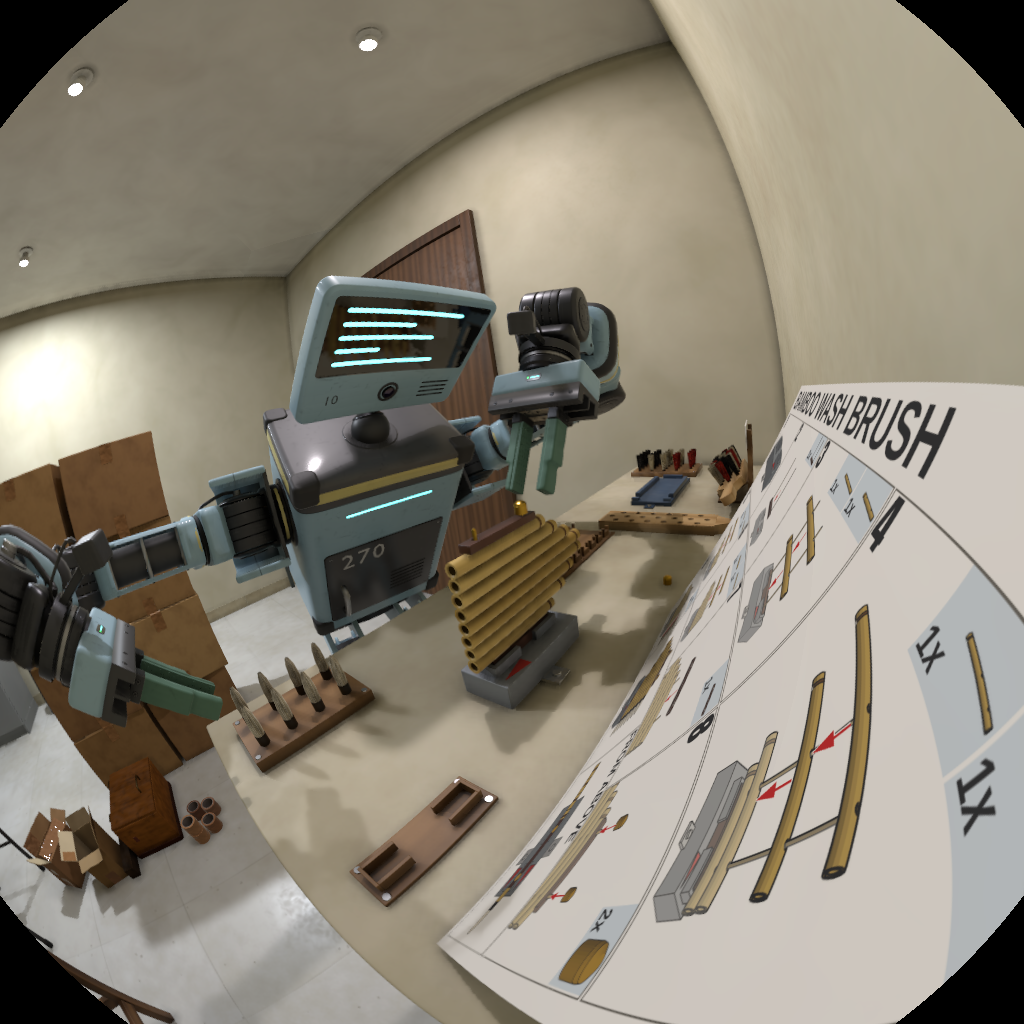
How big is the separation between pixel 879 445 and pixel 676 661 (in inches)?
7.17

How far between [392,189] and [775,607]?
8.614 feet

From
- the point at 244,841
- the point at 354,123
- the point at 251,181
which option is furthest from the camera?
the point at 251,181

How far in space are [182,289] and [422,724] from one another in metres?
3.482

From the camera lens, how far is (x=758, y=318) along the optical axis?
0.991 metres

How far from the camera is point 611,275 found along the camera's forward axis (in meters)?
1.234

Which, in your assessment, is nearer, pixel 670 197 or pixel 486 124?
pixel 670 197

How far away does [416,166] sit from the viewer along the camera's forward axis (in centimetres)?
151.7

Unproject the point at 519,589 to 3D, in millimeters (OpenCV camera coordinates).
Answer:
(7, 76, 372)

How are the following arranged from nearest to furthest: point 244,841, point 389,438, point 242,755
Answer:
1. point 242,755
2. point 389,438
3. point 244,841

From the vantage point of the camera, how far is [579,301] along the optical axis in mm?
386

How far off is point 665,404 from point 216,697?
143.8 centimetres

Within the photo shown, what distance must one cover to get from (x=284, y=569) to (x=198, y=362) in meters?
1.847

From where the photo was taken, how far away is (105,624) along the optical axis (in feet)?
0.573

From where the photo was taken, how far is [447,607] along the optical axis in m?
0.554

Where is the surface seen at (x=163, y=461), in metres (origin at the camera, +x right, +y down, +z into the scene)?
(-2.521, -0.365, 1.968)

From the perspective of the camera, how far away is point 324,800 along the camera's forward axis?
0.749 feet

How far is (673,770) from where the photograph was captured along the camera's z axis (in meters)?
0.100

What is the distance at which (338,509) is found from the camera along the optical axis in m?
0.575

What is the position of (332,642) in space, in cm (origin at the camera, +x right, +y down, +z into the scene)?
(-44.5, 32.3, 84.8)

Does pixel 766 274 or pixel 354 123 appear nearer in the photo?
pixel 766 274

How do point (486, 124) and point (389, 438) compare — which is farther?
point (486, 124)

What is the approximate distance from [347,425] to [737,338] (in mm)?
1218
